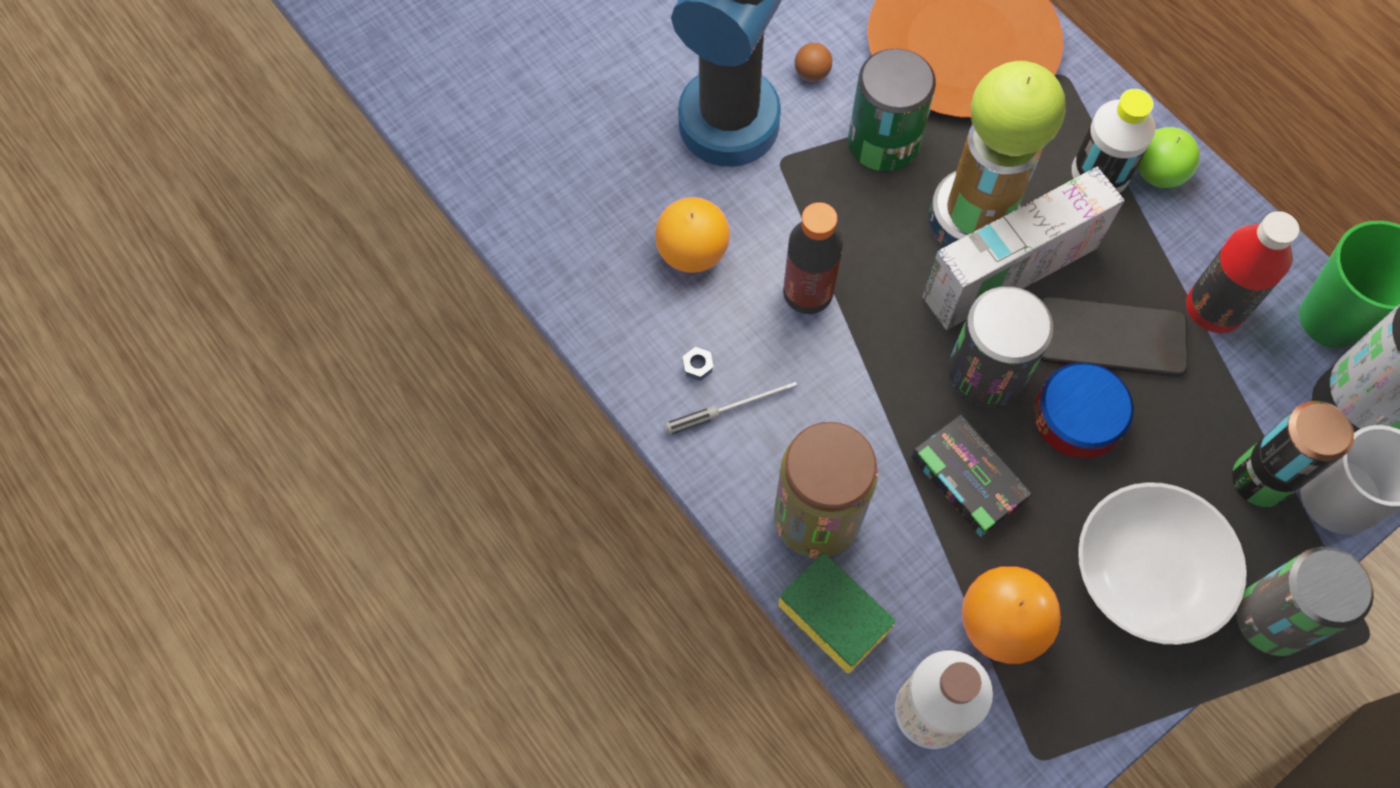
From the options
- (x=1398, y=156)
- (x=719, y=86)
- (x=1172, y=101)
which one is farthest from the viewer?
(x=1172, y=101)

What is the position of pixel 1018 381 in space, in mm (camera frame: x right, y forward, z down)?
(286, 1163, -11)

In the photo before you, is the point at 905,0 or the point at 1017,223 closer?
the point at 1017,223

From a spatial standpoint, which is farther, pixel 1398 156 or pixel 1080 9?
pixel 1080 9

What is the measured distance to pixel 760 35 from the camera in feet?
3.745

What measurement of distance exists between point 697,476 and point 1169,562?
16.91 inches

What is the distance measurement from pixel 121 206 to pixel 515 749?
107.8 cm

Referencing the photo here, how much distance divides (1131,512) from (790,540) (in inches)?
12.19

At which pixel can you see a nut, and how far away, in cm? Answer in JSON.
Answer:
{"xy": [700, 372], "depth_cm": 121.8}

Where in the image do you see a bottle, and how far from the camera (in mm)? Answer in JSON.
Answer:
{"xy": [943, 700], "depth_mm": 992}

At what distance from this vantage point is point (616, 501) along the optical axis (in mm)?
1868

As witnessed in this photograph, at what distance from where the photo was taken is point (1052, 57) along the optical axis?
53.15 inches

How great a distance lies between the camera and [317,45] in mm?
1382

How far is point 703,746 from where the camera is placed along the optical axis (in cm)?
173.6

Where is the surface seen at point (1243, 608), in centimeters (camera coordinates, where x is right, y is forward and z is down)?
(47.0, 112.0, 18.6)

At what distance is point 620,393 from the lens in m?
1.226

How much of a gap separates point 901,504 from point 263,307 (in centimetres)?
120.1

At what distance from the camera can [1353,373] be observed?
1137mm

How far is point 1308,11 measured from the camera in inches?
57.45
